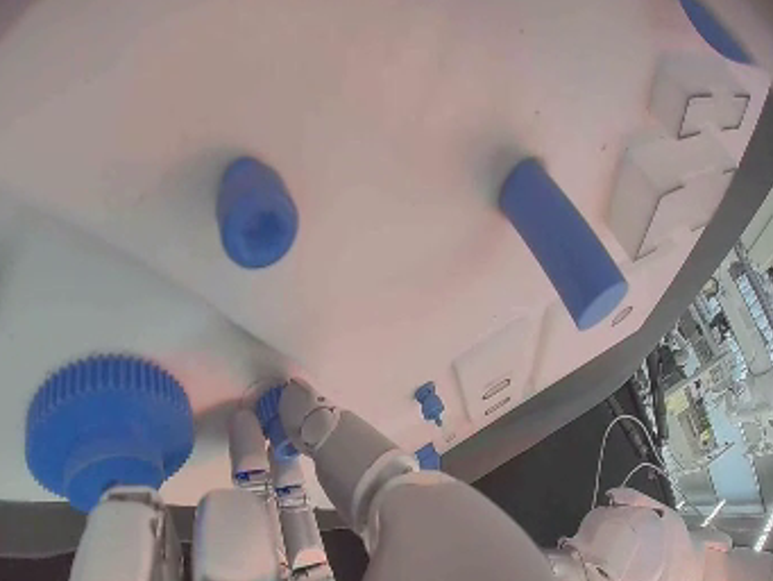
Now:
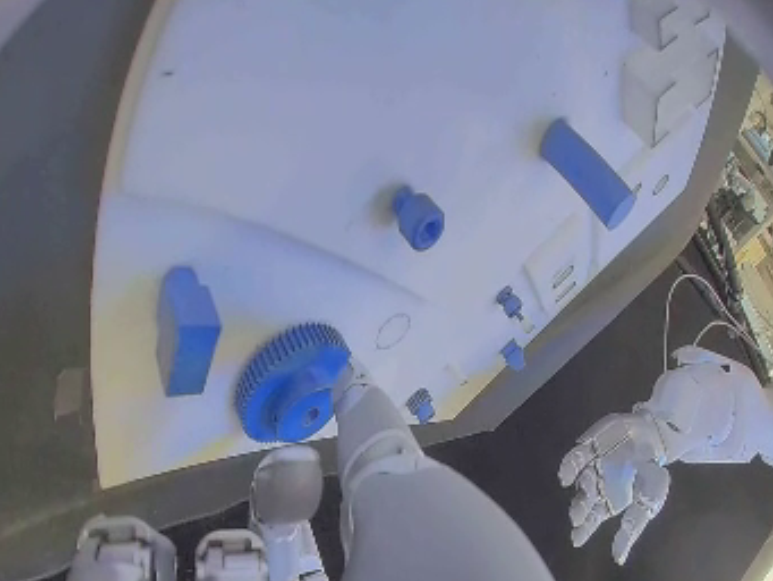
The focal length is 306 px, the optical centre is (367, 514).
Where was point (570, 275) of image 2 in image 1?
[504, 389]
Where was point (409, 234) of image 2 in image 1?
[221, 225]
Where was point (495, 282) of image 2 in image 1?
[413, 373]
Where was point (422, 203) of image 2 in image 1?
[259, 178]
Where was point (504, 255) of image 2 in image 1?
[428, 340]
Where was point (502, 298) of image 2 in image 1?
[421, 395]
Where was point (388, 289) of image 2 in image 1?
[250, 337]
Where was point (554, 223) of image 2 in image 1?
[497, 320]
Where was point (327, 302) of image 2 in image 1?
[150, 333]
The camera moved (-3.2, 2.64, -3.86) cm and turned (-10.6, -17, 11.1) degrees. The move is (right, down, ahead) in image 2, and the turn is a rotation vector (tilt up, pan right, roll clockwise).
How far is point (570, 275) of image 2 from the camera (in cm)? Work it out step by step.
In image 1: (504, 389)
Lens distortion: too large to triangulate
Depth ≈ 19.8 cm
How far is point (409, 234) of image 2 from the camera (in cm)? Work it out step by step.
In image 1: (221, 225)
Lens distortion: too large to triangulate
Depth ≈ 7.6 cm
